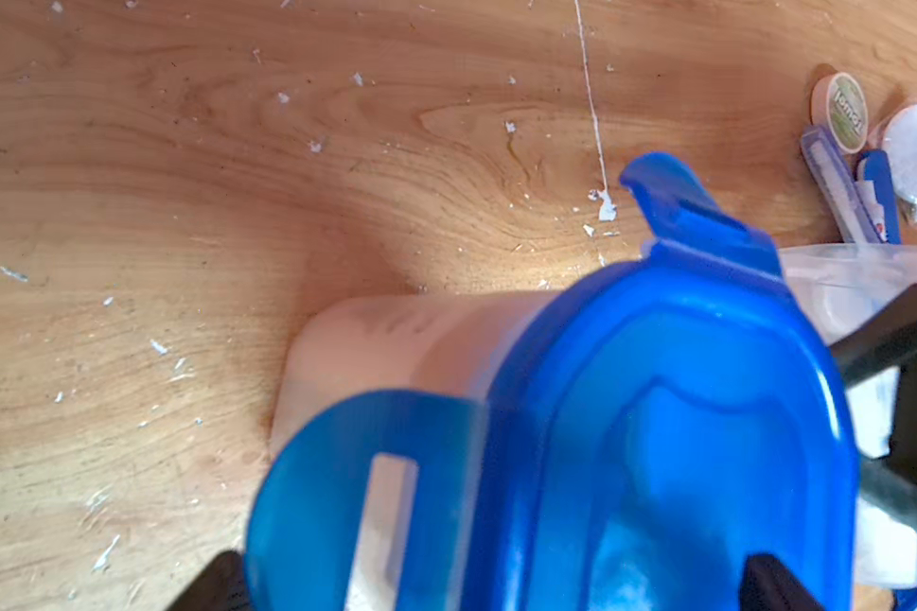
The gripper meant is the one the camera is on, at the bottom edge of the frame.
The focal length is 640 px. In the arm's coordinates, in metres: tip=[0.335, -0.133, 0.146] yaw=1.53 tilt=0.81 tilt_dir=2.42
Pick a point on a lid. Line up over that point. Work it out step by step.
Lid: pixel (559, 584)
Spot straight below the gripper: (509, 585)
Error right in the picture ≈ 0.004 m
Error up in the picture ≈ 0.002 m
Picture right, in the arm's axes = (cos(yaw), sin(yaw)) = (cos(1.53), sin(1.53)) = (0.041, 0.999)
Picture up, in the arm's axes = (-sin(yaw), cos(yaw)) = (-0.999, 0.041)
Move = error right × picture right + error up × picture up = 0.004 × (0.041, 0.999) + 0.002 × (-0.999, 0.041) = (-0.002, 0.004) m
Goal = tip + move = (0.335, -0.133) + (-0.002, 0.004) = (0.333, -0.129) m
Distance to move = √((-0.002)² + 0.004²) = 0.004 m
Already lined up (within 0.02 m)? 0.004 < 0.02, so yes
